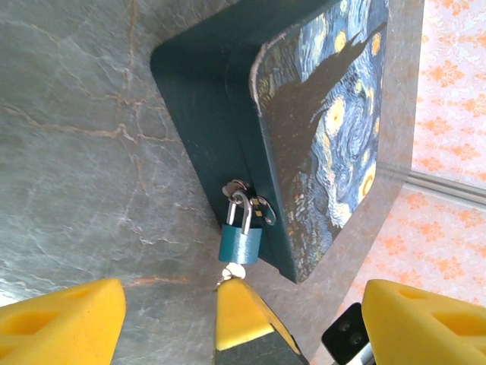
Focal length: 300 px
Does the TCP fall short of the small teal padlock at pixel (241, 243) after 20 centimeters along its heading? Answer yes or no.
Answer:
No
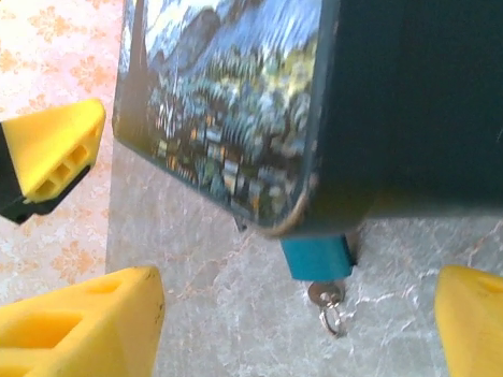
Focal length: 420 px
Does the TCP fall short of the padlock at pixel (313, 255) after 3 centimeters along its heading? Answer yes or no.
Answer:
Yes
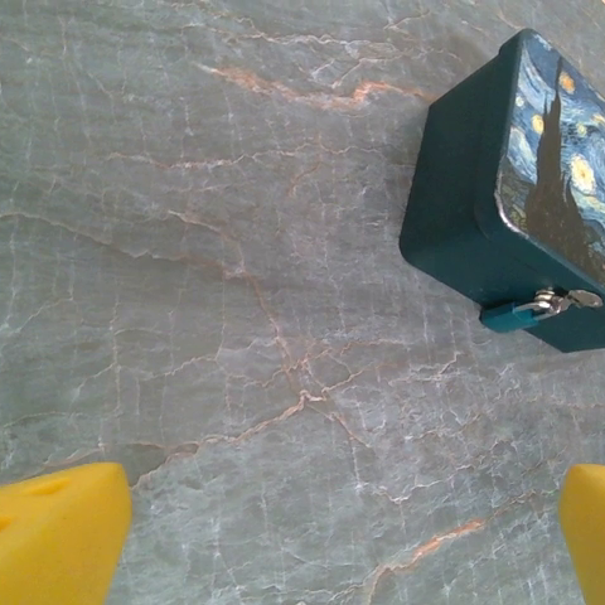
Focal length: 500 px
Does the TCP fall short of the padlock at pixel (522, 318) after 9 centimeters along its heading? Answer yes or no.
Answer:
Yes
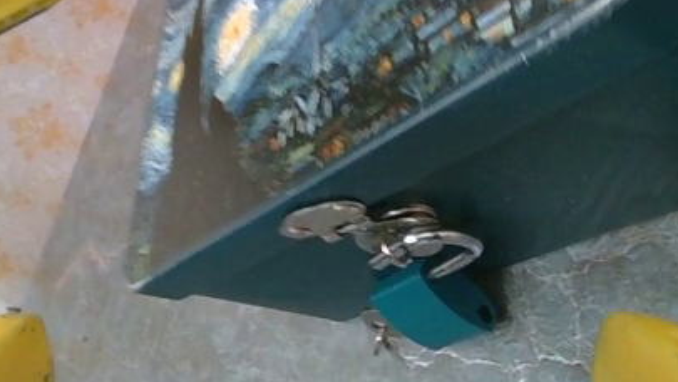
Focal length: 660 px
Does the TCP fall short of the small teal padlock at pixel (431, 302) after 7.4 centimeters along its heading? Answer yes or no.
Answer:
No
